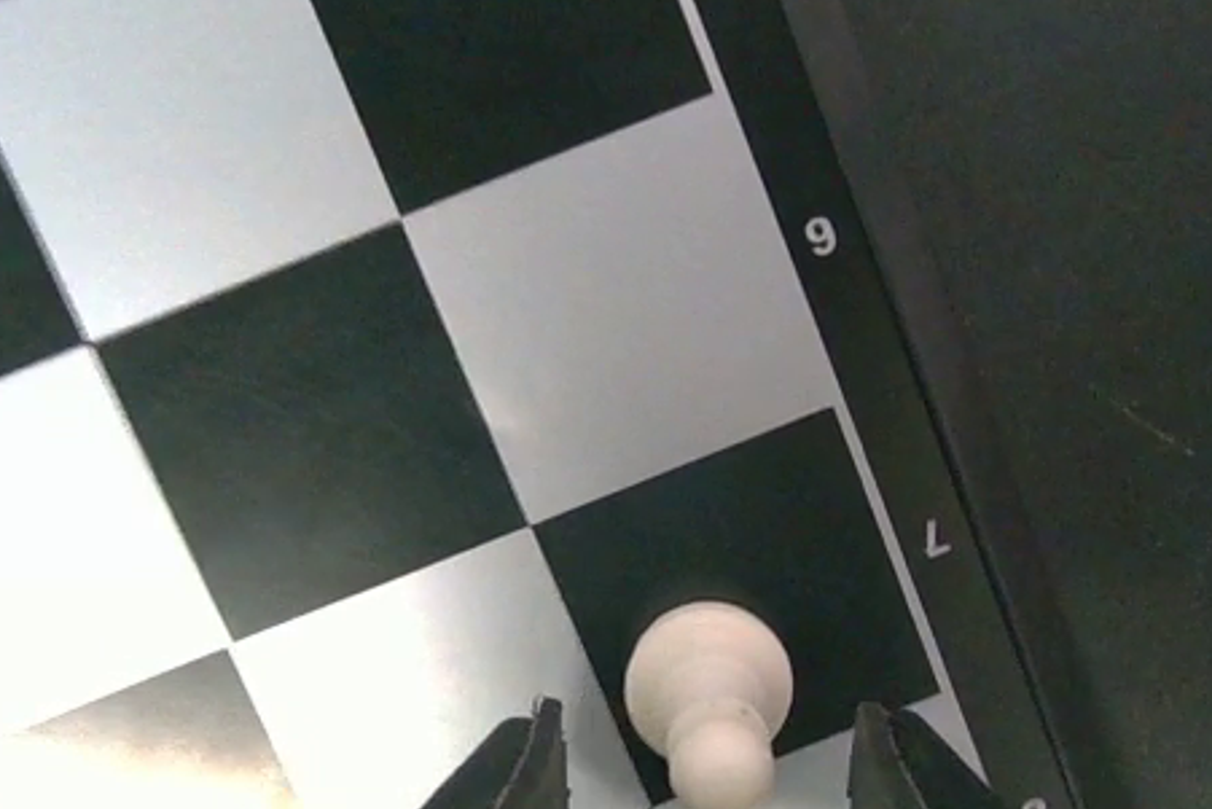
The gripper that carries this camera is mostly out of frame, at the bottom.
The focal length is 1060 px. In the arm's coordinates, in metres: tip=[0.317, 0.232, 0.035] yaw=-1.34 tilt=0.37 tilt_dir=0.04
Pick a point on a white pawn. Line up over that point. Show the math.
White pawn: pixel (710, 670)
Going straight down, the gripper lands at: (710, 769)
Offset right in the image ≈ 0.000 m
Offset up in the image ≈ 0.009 m
Image right, in the arm's axes = (cos(yaw), sin(yaw)) = (cos(-1.34), sin(-1.34)) = (0.229, -0.973)
Image up, in the arm's axes = (-sin(yaw), cos(yaw)) = (0.973, 0.229)
Move = offset right × image right + offset up × image up = 0.000 × (0.229, -0.973) + 0.009 × (0.973, 0.229) = (0.009, 0.002) m
Goal = tip + move = (0.317, 0.232) + (0.009, 0.002) = (0.326, 0.234) m
Length of the move = √(0.009² + 0.002²) = 0.009 m
Already lined up (within 0.02 m)? 0.009 < 0.02, so yes
